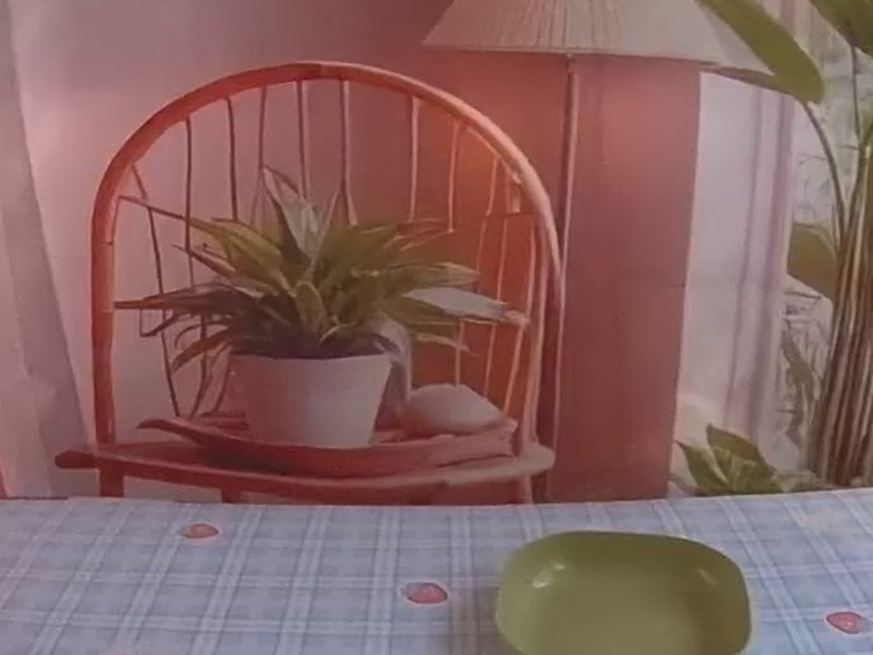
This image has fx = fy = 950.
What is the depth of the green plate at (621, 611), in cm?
55.5
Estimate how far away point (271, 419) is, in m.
0.856
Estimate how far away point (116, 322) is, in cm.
82.4
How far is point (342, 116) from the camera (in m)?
0.738
